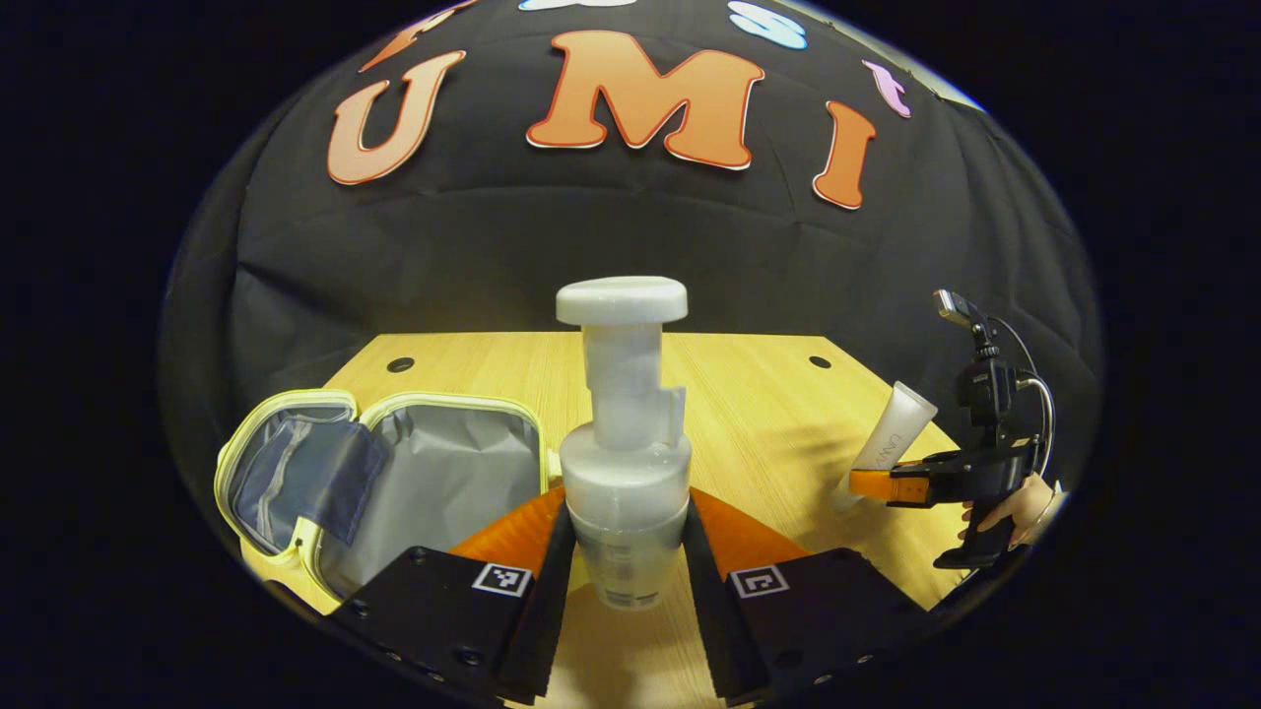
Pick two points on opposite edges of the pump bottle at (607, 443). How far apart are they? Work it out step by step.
Real span ≈ 4.5 cm
Edge pixels: (560, 444), (689, 443)
Span in pixels = sqrt((689 - 560)^2 + (444 - 443)^2) = 129 px
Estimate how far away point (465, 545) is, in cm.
8.0
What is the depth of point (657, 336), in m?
0.088
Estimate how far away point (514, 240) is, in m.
0.497
